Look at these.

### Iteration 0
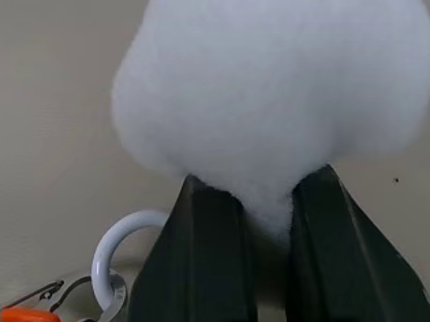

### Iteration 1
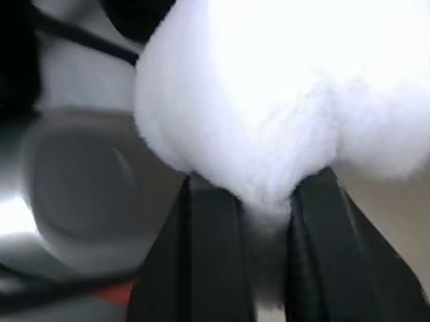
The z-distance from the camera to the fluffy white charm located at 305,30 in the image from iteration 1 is 2.9 in.
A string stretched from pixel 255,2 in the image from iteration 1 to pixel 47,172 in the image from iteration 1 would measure 7.4 in.
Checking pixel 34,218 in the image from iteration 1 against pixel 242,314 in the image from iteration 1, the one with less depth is pixel 242,314 in the image from iteration 1.
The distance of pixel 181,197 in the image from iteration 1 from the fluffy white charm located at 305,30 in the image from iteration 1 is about 1.2 in.
